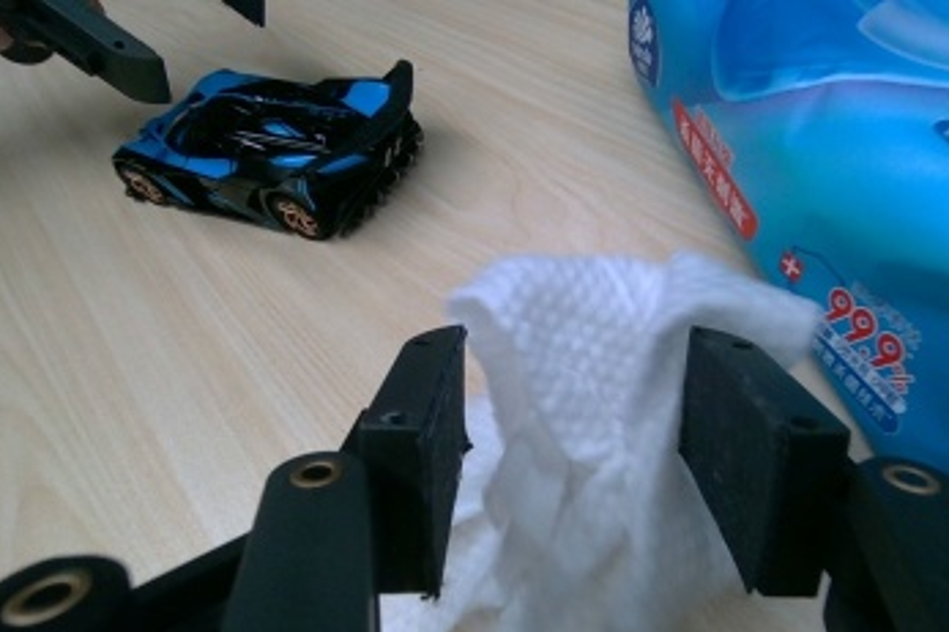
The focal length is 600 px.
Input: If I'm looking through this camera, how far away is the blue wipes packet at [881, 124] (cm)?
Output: Approximately 11.4 centimeters.
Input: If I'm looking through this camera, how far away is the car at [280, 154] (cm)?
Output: Approximately 21.4 centimeters.
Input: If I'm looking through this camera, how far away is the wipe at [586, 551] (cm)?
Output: Approximately 9.9 centimeters.
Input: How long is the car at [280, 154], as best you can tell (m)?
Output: 0.128 meters, roughly.
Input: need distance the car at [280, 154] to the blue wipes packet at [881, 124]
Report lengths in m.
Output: About 0.187 meters apart.
